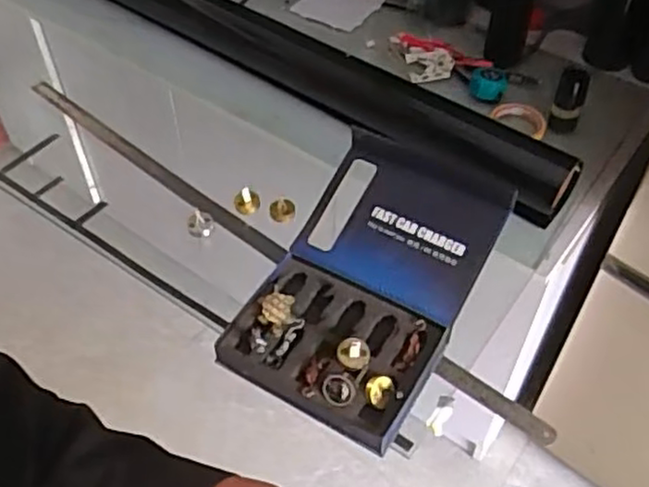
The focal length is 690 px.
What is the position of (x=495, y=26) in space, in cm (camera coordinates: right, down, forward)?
(32.2, -40.9, 129.7)

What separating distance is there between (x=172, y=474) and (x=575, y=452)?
129.1 centimetres

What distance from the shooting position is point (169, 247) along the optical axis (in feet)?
6.29

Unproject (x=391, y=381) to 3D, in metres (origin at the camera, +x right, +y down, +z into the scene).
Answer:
(0.081, 0.167, 0.829)

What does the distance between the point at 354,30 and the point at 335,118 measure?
0.26 meters

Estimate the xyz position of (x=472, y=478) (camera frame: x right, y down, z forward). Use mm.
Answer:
(330, 522, 1530)

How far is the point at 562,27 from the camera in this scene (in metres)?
1.33

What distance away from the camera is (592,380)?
4.150 feet

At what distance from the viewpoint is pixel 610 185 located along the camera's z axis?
1.10 m

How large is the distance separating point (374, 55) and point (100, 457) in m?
1.13

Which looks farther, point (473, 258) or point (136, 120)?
point (136, 120)

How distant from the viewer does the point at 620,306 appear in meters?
1.14

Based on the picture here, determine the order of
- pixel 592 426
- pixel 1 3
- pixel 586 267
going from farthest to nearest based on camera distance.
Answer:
1. pixel 1 3
2. pixel 592 426
3. pixel 586 267

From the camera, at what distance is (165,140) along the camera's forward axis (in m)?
1.35

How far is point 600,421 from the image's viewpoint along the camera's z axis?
132.3 cm

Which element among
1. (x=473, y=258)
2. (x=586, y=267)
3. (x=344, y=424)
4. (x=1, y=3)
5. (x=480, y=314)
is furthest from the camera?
(x=1, y=3)

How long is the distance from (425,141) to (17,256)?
58.40 inches

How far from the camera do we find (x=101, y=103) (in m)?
1.40

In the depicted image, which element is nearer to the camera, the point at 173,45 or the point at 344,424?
the point at 344,424

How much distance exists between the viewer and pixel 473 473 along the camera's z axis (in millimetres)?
1534

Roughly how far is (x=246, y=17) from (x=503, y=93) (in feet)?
1.64

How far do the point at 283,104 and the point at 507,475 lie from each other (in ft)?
3.11

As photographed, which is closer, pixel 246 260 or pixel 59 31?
pixel 59 31
